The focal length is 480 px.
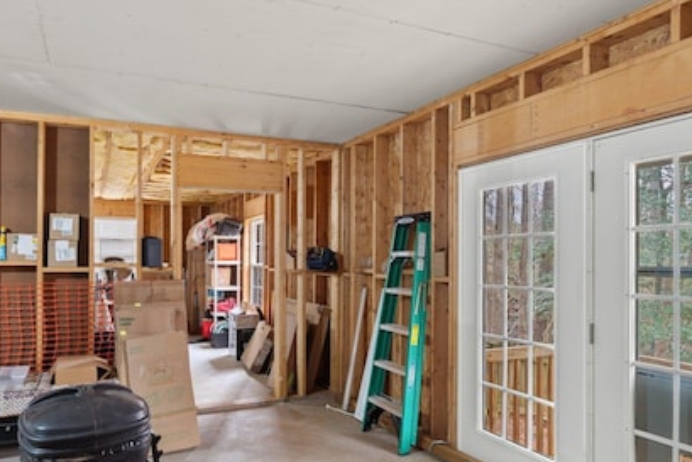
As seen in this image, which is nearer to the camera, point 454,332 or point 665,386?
point 665,386

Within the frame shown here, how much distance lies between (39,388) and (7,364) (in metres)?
0.67

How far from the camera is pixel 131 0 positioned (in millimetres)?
2290

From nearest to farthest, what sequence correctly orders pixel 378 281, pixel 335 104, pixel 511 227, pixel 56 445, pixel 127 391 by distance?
1. pixel 56 445
2. pixel 127 391
3. pixel 511 227
4. pixel 335 104
5. pixel 378 281

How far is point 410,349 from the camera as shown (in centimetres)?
391

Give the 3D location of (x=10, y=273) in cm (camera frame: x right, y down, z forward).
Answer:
(-298, 38, 387)

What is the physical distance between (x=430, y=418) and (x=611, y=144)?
7.87 feet

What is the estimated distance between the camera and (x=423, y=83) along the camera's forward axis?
3632 millimetres

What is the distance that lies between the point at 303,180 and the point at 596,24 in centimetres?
302

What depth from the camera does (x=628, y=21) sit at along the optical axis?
2770 millimetres

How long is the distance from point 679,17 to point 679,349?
5.12 feet

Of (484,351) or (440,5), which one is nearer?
(440,5)

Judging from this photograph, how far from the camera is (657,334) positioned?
2.61m

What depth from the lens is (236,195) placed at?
8664 millimetres

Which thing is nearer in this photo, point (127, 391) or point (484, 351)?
point (127, 391)

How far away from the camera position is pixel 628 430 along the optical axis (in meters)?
2.65

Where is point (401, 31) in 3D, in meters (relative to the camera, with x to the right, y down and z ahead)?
(0.28, -1.10, 2.80)

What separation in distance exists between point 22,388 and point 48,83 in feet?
7.56

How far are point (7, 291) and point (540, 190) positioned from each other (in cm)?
424

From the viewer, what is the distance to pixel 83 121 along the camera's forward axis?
411cm

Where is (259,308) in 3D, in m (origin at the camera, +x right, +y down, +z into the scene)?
(-1.40, 1.24, 7.43)

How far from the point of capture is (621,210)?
2.74 metres

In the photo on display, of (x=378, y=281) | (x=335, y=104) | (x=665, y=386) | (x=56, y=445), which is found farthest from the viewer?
(x=378, y=281)
